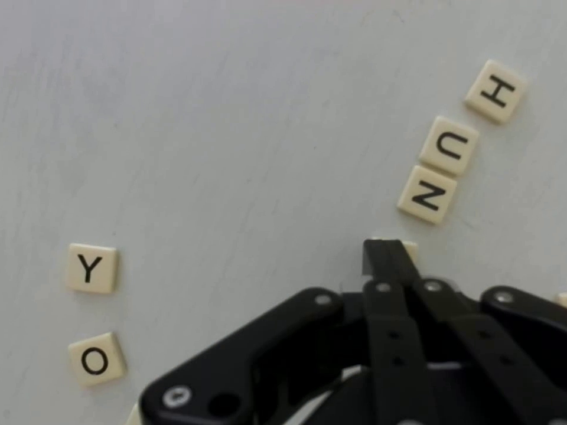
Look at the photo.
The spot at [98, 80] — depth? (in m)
0.179 meters.
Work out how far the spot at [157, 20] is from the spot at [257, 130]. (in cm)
5.8 centimeters.
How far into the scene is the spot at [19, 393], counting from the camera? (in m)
0.189 meters.
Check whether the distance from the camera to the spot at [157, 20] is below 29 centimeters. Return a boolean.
True
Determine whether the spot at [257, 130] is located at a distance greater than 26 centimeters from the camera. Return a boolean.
False
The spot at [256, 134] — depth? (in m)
0.177 meters.
